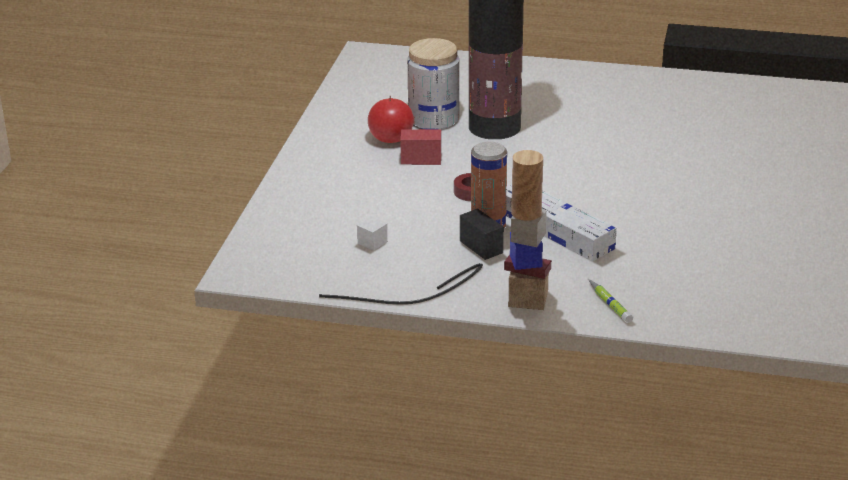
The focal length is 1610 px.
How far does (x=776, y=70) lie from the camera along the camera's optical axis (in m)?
3.445

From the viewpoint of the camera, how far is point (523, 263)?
2203mm

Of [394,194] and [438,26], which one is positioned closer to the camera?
[394,194]

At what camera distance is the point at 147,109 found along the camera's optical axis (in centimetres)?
408.2

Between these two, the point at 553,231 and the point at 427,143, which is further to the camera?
the point at 427,143

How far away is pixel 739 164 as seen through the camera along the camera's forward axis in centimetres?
258.1

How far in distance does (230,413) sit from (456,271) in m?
0.856

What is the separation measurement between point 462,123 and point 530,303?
561 millimetres

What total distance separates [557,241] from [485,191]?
13.1 cm

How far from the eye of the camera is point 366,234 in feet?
7.775

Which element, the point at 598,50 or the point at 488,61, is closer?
the point at 488,61

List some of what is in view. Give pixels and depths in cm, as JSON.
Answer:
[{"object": "jar", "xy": [433, 83], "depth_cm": 264.0}, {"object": "block", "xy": [528, 230], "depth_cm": 217.5}]

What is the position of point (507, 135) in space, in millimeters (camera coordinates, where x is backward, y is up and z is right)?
(-2663, 173, 138)

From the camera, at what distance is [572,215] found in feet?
7.810

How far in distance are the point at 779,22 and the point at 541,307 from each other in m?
2.495

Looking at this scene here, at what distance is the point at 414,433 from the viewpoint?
2.965 meters

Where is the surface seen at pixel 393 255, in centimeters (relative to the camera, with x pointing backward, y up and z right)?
(-236.3, -2.3, -4.5)

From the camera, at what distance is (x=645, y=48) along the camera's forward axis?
4351mm
